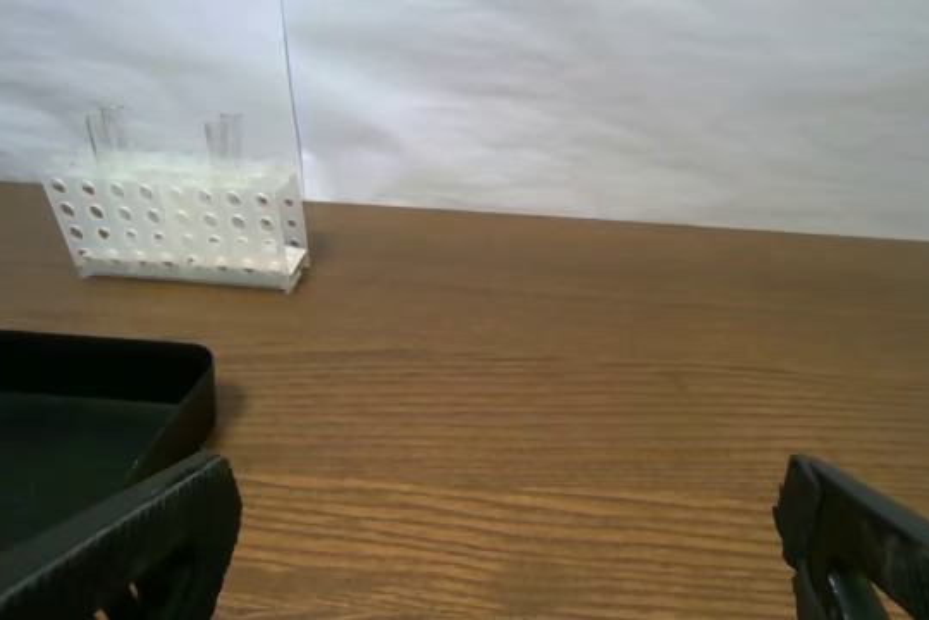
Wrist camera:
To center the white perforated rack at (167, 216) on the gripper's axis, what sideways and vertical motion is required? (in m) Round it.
Move the gripper 0.28m left and 0.07m down.
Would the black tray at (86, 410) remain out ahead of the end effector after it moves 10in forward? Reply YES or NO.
NO.
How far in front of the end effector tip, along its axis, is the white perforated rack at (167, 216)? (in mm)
Still 349mm.
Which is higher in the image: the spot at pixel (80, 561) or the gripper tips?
The gripper tips are higher in the image.
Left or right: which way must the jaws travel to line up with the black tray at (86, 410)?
Left for the black tray at (86, 410).
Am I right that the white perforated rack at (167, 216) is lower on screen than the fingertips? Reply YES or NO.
NO.
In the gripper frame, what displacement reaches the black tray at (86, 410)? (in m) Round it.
The gripper should go 0.26m left, 0.14m down and 0.19m forward.
